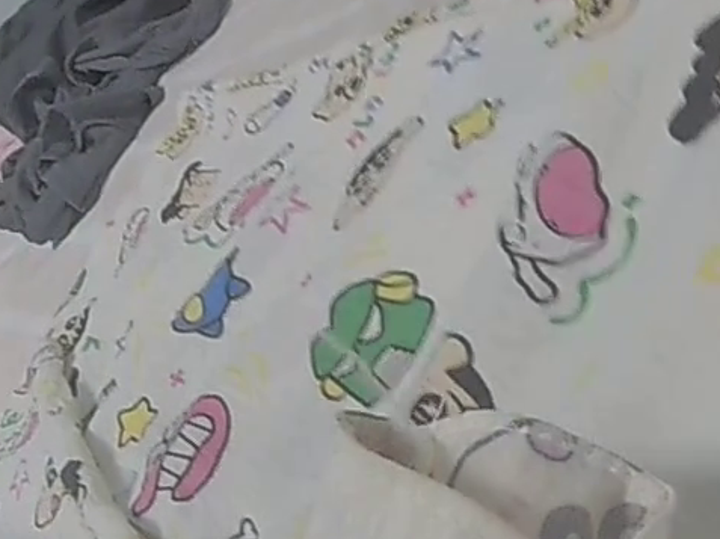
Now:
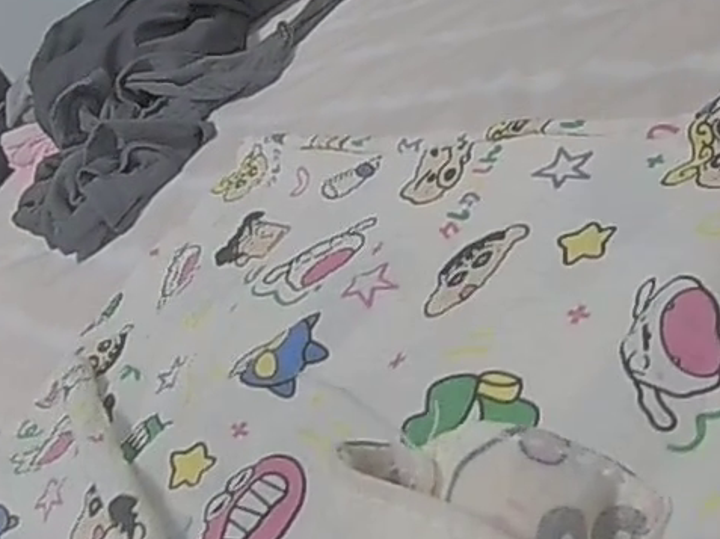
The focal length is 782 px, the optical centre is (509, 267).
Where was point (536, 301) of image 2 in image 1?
[429, 192]
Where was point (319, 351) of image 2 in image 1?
[241, 285]
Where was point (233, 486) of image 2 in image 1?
[167, 434]
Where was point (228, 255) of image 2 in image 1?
[171, 211]
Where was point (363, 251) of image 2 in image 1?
[280, 178]
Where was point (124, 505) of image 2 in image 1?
[72, 469]
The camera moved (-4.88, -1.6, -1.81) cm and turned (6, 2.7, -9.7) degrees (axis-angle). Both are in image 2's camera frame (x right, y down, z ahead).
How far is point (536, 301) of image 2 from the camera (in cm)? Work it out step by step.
Match in image 1: (429, 192)
Lens distortion: small
Corrected for the turn = (429, 192) rotated by (-6, -2.7, 9.7) degrees = (399, 258)
Disparity in x = 399 - 536 = -137 px
Pixels from centre = 399 - 509 = -110 px
Depth = (focal length * move right - pixels from centre * move ahead) / disparity = (782 * (-4.88) - (-110) * (-1.81)) / (-137) = (-3816.16 - 199.1) / (-137) = -4015.26 / (-137) = 29.3 cm
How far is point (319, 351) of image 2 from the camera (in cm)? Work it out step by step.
Match in image 1: (241, 285)
Lens distortion: too large to triangulate
Depth by eye ≈ 33.1 cm
